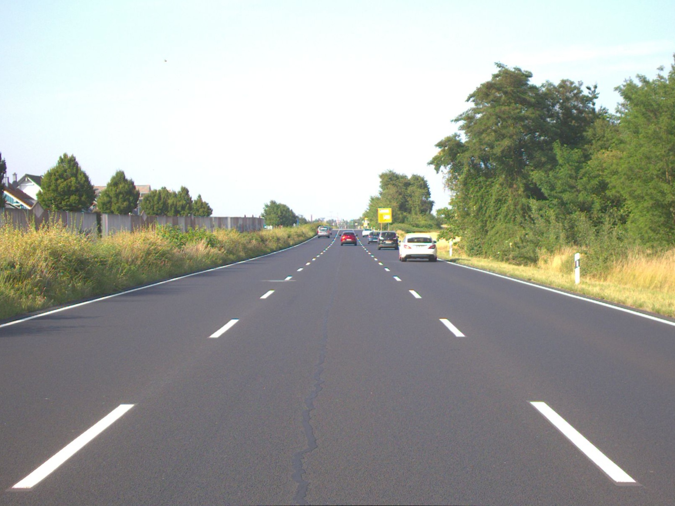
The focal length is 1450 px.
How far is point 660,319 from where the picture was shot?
24694 mm

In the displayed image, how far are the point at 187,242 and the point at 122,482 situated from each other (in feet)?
164

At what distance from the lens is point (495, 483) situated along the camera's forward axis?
8.72 meters

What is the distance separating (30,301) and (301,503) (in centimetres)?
1969

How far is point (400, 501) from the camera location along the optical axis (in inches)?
319

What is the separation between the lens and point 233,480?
8.71 m

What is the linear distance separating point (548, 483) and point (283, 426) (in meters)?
2.99

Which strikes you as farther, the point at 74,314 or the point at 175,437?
the point at 74,314

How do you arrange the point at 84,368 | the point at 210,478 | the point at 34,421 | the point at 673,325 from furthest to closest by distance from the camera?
the point at 673,325, the point at 84,368, the point at 34,421, the point at 210,478

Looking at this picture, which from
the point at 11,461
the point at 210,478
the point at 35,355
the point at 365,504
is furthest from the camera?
the point at 35,355

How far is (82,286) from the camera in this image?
31.2 meters

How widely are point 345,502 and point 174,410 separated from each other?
4.11m

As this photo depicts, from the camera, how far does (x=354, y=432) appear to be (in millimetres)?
10762

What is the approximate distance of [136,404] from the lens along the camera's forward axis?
41.3 feet

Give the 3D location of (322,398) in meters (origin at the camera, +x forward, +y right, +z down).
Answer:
(13.04, -0.14, 1.30)

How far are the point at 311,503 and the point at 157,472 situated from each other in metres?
1.44

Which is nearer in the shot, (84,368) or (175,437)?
(175,437)

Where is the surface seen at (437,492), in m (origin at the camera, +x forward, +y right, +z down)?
(8.40, 0.58, 1.39)

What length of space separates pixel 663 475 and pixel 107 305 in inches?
815

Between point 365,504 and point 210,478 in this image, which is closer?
point 365,504

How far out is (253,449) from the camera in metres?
10.0

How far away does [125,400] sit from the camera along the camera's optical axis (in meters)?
12.8

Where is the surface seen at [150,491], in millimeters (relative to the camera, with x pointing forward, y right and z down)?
(8377, -1079, 1368)
